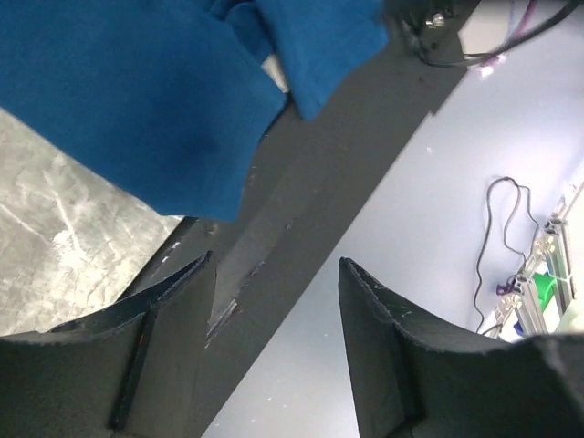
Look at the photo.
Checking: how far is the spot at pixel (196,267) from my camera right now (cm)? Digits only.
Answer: 12.5
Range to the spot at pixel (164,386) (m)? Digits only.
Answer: 0.091
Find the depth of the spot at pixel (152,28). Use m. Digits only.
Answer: 0.181
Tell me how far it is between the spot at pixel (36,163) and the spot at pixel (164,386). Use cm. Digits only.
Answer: 14.4
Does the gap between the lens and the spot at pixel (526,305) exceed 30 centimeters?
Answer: Yes
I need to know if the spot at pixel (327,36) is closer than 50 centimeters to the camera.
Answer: Yes
